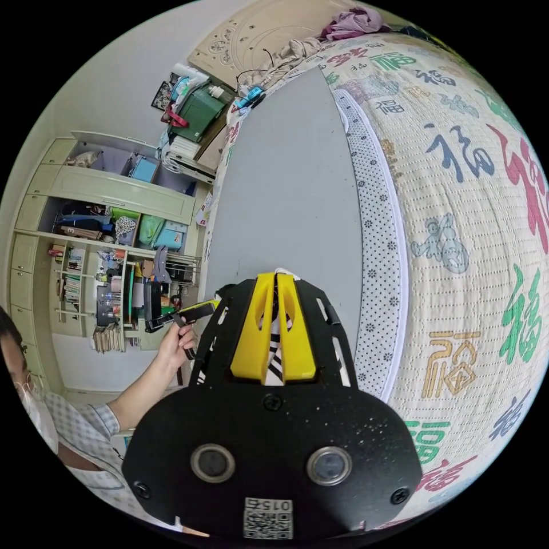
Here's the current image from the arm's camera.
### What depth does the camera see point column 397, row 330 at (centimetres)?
15.0 cm

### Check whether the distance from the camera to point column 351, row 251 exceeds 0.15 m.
yes

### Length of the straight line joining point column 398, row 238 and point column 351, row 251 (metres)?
0.065 m

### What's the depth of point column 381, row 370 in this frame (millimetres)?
154 mm

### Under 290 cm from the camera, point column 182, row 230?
yes

